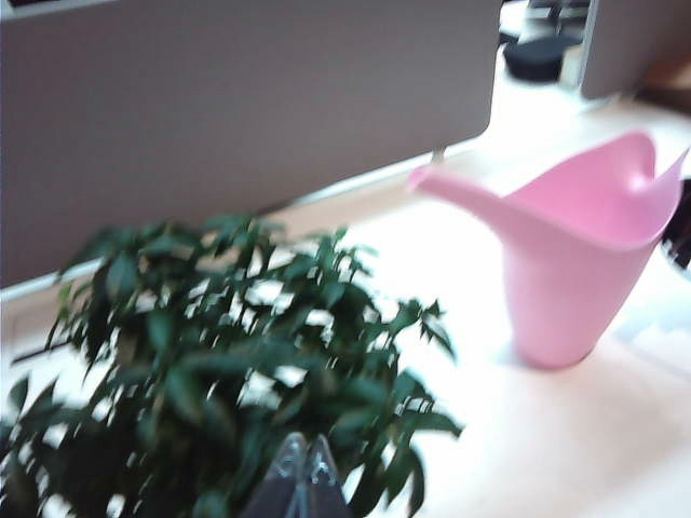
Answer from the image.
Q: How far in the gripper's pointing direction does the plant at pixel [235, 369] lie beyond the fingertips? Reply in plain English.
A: The axial distance from the jaws to the plant at pixel [235, 369] is 7.0 cm.
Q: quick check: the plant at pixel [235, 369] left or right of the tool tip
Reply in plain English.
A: Relative to the end effector, the plant at pixel [235, 369] falls on the left.
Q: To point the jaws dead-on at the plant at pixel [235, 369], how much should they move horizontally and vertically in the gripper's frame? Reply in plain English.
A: The in-plane displacement from the gripper axis to the plant at pixel [235, 369] amounts to 3.4 cm to the left and 4.1 cm down.
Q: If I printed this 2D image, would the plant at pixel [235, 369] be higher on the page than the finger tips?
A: Yes.
